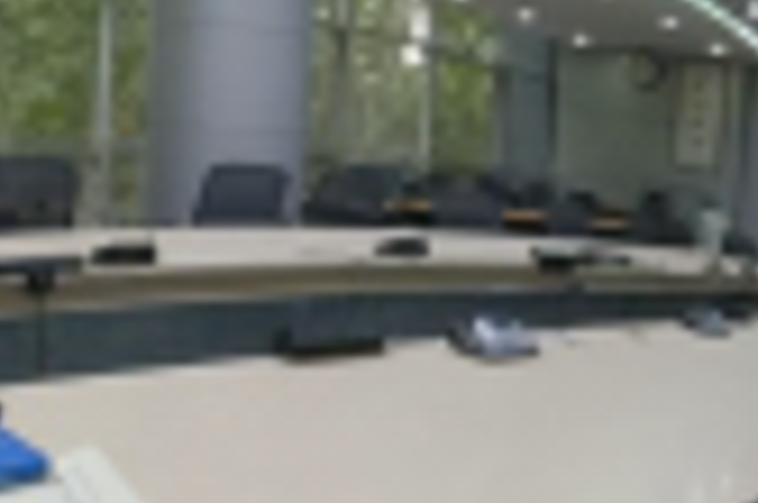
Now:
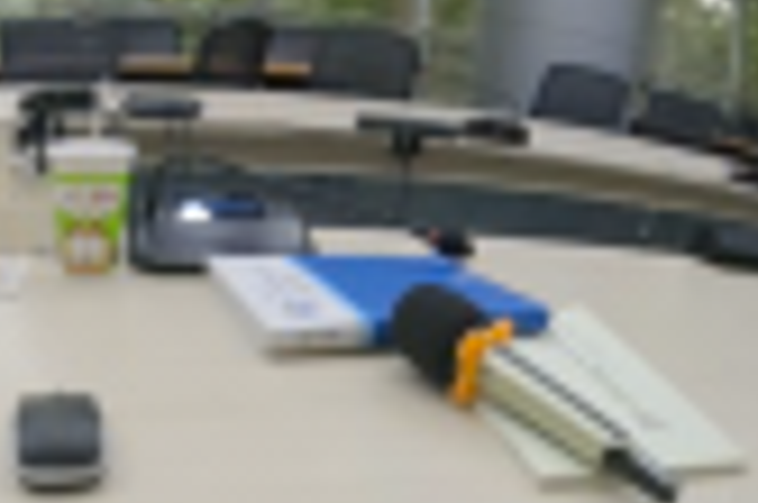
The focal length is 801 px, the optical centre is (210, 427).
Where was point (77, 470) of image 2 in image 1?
out of view
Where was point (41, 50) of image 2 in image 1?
out of view
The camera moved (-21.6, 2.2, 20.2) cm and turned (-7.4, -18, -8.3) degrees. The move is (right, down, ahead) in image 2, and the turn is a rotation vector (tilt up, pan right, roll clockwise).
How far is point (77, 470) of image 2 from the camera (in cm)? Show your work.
In image 1: out of view, so can't triangulate
Depth by eye ≈ 47.5 cm
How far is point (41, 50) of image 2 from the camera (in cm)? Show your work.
In image 1: out of view, so can't triangulate
Depth by eye ≈ 262.8 cm
